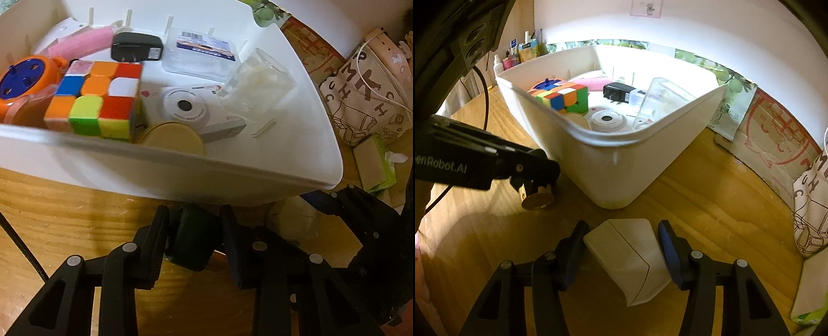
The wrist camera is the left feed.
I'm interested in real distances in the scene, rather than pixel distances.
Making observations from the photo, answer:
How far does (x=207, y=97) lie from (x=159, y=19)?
5.91 inches

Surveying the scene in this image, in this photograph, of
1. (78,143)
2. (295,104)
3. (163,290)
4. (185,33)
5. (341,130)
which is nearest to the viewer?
(78,143)

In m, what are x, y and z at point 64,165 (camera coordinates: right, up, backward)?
(-0.070, 0.001, -0.074)

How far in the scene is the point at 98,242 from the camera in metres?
0.110

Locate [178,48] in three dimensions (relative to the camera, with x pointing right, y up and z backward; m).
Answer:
(-0.027, 0.123, -0.166)

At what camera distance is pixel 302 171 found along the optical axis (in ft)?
0.418

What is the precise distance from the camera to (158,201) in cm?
13.8

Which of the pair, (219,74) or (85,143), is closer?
(85,143)

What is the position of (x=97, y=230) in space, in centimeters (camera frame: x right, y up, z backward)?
(-7.7, -4.5, -11.3)

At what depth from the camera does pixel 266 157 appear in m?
0.173

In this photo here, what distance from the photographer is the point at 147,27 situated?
20.0cm

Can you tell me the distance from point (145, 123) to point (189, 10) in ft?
0.589

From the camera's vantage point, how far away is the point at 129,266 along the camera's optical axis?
0.220 feet

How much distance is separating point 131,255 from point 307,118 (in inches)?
5.82

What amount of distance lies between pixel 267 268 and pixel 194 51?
0.648 feet

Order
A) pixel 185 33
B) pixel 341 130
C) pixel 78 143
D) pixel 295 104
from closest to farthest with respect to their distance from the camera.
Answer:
1. pixel 78 143
2. pixel 295 104
3. pixel 185 33
4. pixel 341 130

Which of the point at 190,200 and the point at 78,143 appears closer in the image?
the point at 78,143

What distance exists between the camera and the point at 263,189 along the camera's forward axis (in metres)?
0.096

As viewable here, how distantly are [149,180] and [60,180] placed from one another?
7.8cm

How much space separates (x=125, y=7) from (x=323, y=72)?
0.383 m

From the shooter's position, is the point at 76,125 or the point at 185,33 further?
the point at 185,33

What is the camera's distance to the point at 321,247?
0.183m

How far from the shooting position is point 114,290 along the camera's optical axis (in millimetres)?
50
